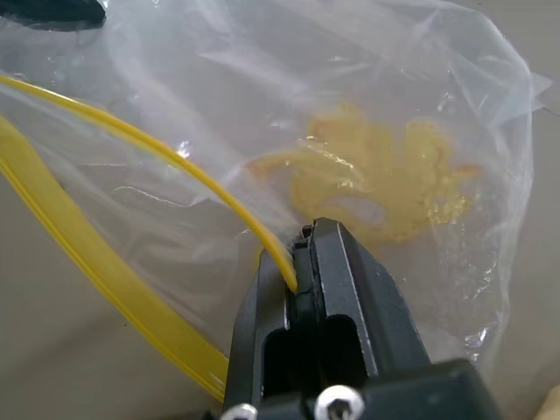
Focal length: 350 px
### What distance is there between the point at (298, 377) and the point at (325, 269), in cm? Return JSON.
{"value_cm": 2.0}

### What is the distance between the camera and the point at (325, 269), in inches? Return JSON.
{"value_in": 2.6}

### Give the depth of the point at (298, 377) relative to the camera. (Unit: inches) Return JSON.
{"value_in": 2.4}

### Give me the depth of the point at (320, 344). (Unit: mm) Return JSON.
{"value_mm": 62}

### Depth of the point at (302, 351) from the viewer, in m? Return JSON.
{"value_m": 0.063}

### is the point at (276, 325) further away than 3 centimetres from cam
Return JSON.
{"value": true}

